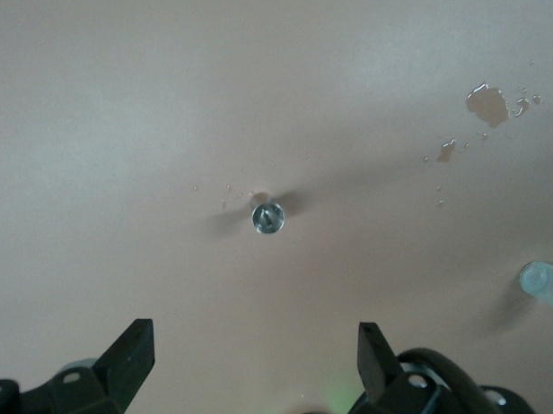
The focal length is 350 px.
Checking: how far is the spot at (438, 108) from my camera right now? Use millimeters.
Around 625 mm.
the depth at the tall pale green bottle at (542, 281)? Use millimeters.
Around 673 mm.
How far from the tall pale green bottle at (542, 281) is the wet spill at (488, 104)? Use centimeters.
Around 36 cm.
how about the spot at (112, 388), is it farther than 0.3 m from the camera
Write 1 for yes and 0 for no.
0
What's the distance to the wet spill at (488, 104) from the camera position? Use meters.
Around 0.63 m.
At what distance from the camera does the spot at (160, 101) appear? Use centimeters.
Around 57 cm.
